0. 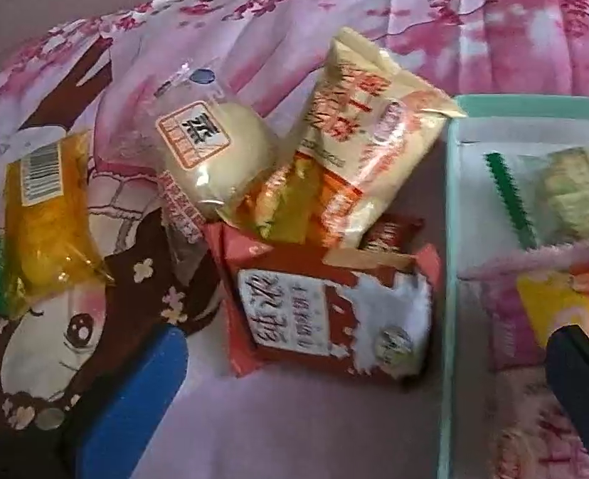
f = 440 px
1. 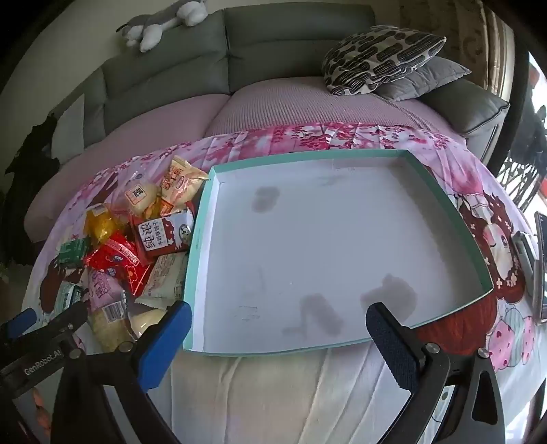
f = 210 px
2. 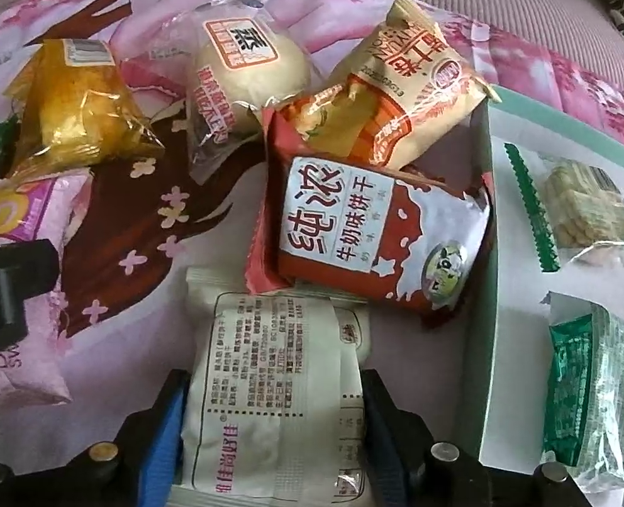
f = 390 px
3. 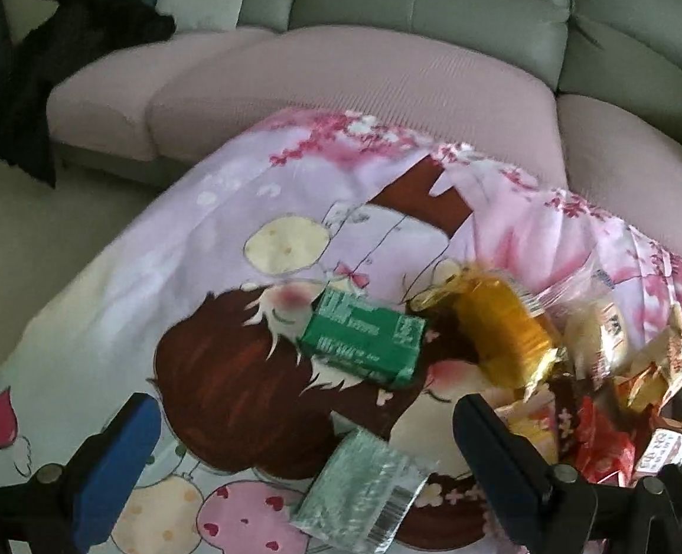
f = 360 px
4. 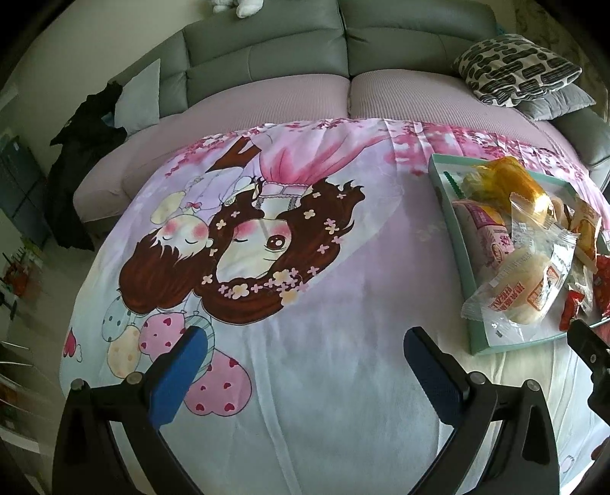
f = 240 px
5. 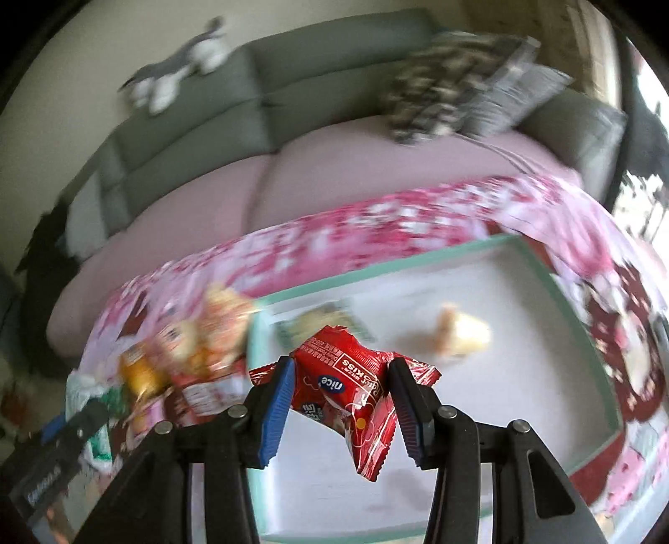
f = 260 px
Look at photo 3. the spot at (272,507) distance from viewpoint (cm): 16.7
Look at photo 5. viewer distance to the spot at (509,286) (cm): 22.5
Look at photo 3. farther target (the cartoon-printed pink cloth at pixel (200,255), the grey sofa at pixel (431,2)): grey sofa
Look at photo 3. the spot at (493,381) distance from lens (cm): 21.9
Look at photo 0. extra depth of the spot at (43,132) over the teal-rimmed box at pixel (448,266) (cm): 14.4
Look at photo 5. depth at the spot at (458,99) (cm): 37.1
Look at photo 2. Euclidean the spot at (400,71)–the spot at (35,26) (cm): 32.2
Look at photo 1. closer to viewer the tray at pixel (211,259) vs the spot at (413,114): tray at pixel (211,259)
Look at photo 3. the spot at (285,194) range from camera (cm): 31.8
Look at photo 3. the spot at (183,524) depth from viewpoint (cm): 15.3
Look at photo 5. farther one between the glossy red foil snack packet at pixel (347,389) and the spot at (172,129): spot at (172,129)
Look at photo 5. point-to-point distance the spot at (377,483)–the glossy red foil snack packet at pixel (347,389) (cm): 11.7
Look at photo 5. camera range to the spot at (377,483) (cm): 15.5
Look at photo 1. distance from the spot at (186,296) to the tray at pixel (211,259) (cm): 5.9
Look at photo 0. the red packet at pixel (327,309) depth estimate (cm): 14.4
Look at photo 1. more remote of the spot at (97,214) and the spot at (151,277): spot at (97,214)
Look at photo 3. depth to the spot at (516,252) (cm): 28.7
